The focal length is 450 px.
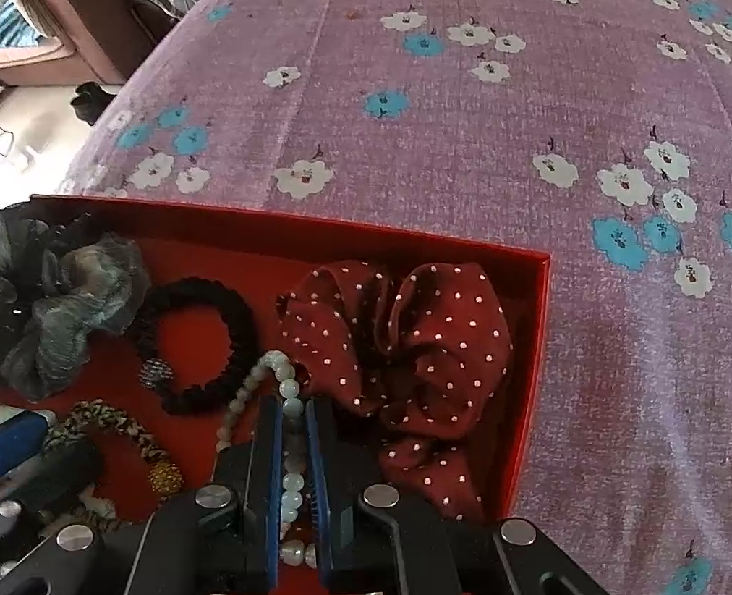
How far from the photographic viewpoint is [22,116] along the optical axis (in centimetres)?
166.8

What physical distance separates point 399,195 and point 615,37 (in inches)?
7.27

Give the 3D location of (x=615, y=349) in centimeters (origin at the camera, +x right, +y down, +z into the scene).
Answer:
(9.6, 1.9, 14.9)

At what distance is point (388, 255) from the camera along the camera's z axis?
14.7 centimetres

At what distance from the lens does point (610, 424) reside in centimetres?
14.0

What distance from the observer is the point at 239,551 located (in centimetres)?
6.7

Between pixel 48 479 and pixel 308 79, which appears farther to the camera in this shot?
pixel 308 79

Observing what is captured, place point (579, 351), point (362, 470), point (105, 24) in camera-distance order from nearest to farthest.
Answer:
1. point (362, 470)
2. point (579, 351)
3. point (105, 24)

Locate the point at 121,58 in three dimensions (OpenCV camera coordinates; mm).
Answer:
(-898, -927, 1333)

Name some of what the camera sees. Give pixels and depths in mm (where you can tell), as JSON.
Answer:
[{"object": "pale bead bracelet", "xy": [291, 409]}, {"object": "purple floral bed", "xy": [512, 98], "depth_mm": 198}, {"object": "red tray", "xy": [526, 373], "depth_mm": 126}]

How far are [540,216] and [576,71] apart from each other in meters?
0.10

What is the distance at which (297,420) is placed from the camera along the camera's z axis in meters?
0.12

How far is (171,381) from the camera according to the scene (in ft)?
0.52

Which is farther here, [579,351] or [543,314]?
[579,351]

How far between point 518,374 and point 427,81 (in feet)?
0.51

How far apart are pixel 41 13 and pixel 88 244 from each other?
5.531 ft

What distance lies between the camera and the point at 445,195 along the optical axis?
0.601ft

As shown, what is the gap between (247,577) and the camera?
6.3cm
